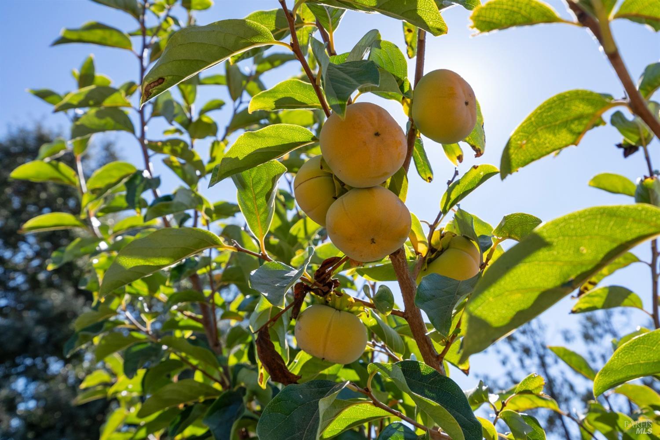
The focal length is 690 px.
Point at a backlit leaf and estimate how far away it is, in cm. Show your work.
Location: (554, 127)
Opposite edges: (500, 167), (609, 96)
Size in pixels = √((609 - 500)² + (167 - 96)²) = 130 px
Real size ≈ 8.9 cm
Distance = focal length · real size / size in pixels = 690 · 8.9 / 130 = 47.2 cm
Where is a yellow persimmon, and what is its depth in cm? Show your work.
Location: (363, 145)
Opposite edges: (323, 125), (402, 164)
Size in pixels = √((402 - 323)² + (164 - 125)²) = 88 px
Real size ≈ 7.4 cm
Distance = focal length · real size / size in pixels = 690 · 7.4 / 88 = 58.0 cm
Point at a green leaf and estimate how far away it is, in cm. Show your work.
Location: (201, 52)
Opposite edges: (143, 81), (261, 24)
Size in pixels = √((261 - 143)² + (81 - 24)²) = 131 px
Real size ≈ 11.3 cm
Distance = focal length · real size / size in pixels = 690 · 11.3 / 131 = 59.5 cm
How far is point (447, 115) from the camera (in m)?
0.60
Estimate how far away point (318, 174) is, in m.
0.64
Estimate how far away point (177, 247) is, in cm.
70.8
